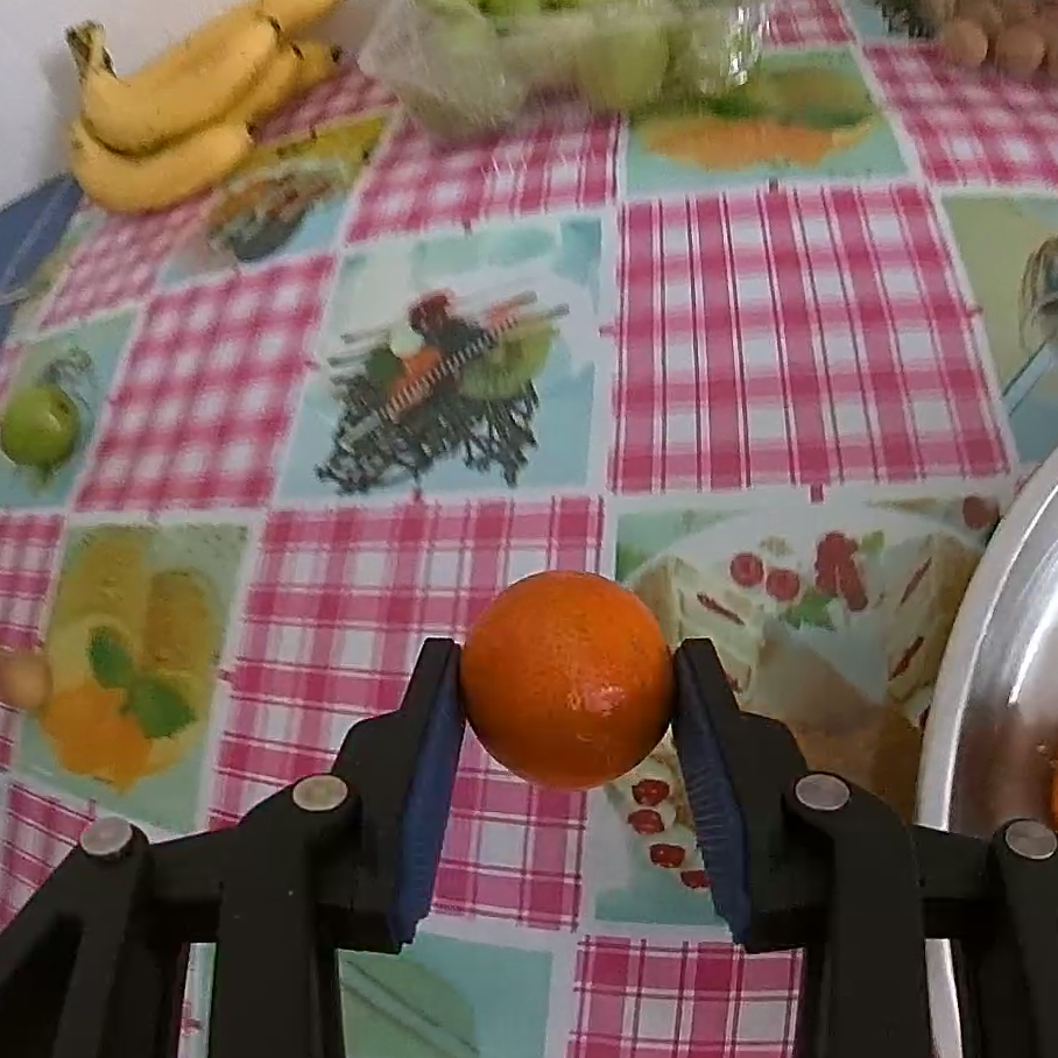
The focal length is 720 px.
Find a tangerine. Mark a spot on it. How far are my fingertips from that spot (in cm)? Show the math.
Where the fingertips would meet: pixel (565, 672), depth: about 12.9 cm
Tangerine: pixel (566, 665), depth: about 10.4 cm
Ahead = object depth - fingertip depth = 10.4 - 12.9 = -2.5 cm
Right of the fingertips: about 0.0 cm
Down from the fingertips: about -0.8 cm
Distance = sqrt(ahead^2 + right^2 + down^2) = sqrt((-2.5)^2 + 0.0^2 + (-0.8)^2) = 2.6 cm
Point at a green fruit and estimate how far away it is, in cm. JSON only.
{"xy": [42, 418], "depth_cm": 27.4}
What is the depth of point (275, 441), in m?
0.258
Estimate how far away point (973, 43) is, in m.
0.253
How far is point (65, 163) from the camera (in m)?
0.483
